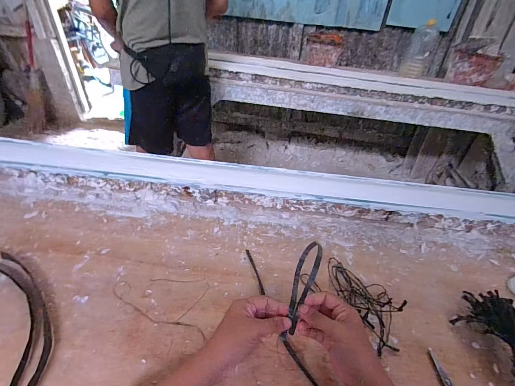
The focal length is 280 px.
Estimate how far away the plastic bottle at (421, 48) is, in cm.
151.0
